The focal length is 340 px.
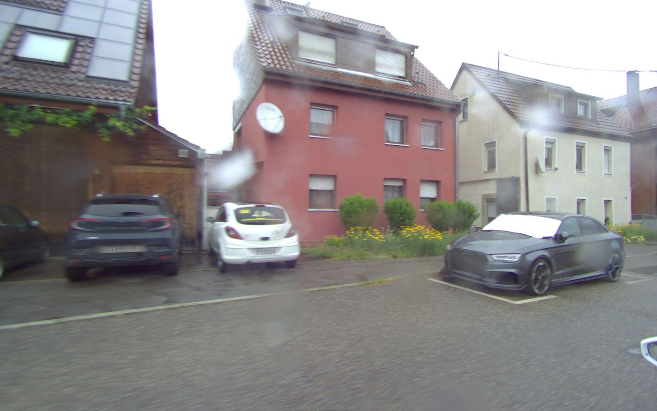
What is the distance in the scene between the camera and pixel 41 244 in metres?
8.01

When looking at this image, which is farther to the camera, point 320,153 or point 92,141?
point 320,153

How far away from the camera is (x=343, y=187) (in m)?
12.0

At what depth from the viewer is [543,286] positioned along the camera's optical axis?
6.28 metres

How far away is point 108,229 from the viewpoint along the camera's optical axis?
227 inches

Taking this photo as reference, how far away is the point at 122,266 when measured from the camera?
578 centimetres

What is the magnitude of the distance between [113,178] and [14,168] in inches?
84.1

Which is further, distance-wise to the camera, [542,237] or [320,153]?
[320,153]

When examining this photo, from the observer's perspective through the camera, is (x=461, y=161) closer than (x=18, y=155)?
No

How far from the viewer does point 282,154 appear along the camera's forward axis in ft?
36.6

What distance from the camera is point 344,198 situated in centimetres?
1107

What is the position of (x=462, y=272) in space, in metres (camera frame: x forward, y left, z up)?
(6.10, -2.38, -1.11)

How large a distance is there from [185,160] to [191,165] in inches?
11.3

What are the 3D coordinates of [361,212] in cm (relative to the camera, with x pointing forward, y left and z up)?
(1062, -96, -15)

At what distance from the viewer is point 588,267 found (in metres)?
6.85

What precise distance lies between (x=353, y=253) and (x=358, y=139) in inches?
195

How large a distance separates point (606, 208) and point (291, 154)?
18.3 meters

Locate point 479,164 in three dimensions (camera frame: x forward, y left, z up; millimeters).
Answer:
(17573, -7752, 2156)

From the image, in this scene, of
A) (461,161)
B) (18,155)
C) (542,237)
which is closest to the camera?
(542,237)

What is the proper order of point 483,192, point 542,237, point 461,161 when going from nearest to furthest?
point 542,237
point 483,192
point 461,161

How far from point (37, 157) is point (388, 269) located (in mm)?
9346

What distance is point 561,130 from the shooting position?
1689 centimetres

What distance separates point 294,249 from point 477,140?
1406 cm
